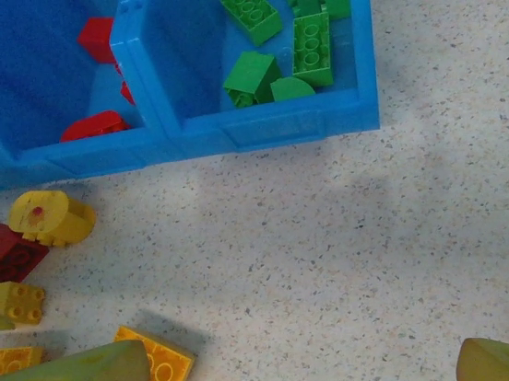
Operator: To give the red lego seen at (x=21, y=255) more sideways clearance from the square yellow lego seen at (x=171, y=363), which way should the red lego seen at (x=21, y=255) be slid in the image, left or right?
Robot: Left.
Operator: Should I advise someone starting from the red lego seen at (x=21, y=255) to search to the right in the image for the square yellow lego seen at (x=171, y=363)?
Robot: Yes.
